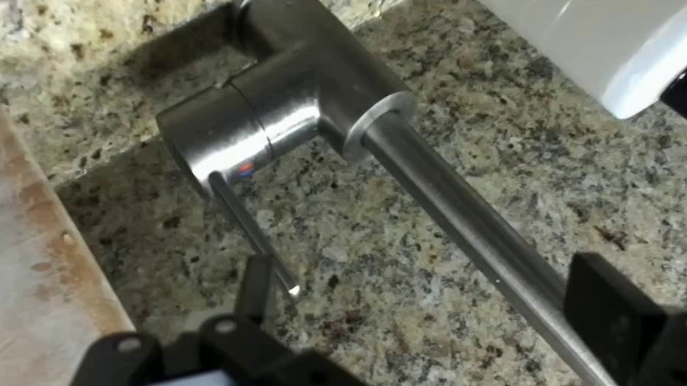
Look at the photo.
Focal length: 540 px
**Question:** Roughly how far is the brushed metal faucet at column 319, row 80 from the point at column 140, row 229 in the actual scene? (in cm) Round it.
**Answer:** 13 cm.

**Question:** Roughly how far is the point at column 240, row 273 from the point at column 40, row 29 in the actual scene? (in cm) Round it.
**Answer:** 15 cm.

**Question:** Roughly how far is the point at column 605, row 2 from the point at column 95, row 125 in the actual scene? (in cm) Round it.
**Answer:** 26 cm.

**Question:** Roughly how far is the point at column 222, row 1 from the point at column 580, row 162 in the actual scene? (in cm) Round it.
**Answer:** 23 cm.

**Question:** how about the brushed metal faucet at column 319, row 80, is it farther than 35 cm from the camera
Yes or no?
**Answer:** No.

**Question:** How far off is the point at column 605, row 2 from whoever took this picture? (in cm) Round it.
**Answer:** 26 cm.

